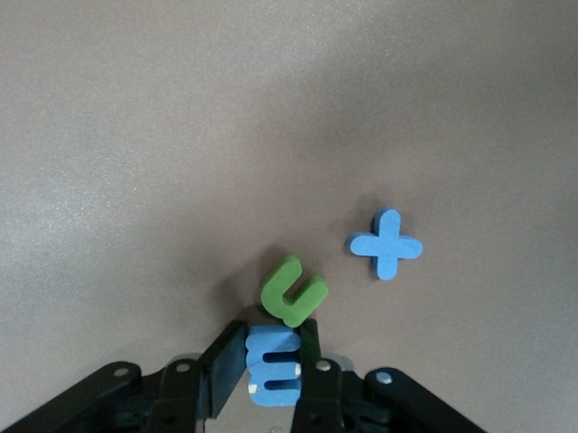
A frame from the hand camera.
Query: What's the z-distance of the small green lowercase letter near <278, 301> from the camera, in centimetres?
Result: 14.4 centimetres
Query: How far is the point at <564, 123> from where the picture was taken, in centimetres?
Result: 14.3 centimetres
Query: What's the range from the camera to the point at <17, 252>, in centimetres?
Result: 14.2 centimetres
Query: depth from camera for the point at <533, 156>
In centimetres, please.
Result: 14.5 centimetres
